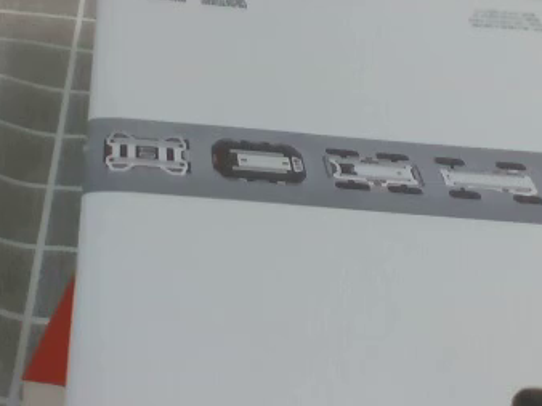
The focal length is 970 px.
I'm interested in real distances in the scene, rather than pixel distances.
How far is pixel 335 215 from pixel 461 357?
0.206 ft

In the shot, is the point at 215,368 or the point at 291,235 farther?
the point at 291,235

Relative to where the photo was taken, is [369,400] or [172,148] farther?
[172,148]

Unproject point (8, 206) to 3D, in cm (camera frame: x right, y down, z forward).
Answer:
(-10.0, 0.1, 36.7)

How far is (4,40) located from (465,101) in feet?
0.777

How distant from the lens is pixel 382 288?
0.271 metres

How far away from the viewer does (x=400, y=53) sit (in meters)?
0.397

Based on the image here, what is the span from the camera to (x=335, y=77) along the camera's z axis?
1.217 ft

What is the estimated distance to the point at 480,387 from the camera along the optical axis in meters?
0.246

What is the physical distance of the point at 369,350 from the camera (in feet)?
0.820

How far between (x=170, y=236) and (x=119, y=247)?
0.016 meters

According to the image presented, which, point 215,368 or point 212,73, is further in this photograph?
point 212,73

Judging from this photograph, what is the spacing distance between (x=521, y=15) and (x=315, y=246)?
8.53 inches

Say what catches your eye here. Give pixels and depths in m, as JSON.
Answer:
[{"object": "white book", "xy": [355, 294], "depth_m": 0.267}]

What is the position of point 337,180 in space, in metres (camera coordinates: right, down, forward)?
(0.021, -0.007, 0.312)

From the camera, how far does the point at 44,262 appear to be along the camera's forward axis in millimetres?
343

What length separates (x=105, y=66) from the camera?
35.2cm

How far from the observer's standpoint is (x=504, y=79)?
1.284ft
